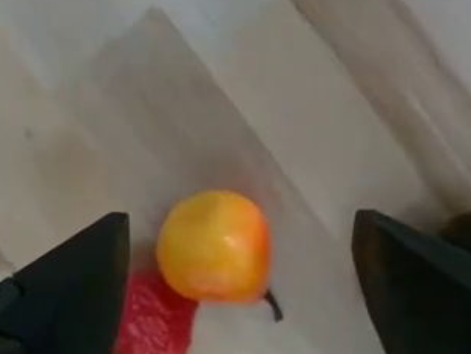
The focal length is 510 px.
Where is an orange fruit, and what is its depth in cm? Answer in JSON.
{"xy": [212, 249], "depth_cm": 12.9}
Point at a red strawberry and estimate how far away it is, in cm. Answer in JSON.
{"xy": [161, 311], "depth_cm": 13.7}
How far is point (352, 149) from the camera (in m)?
0.148
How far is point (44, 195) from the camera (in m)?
0.157
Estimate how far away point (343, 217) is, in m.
0.151
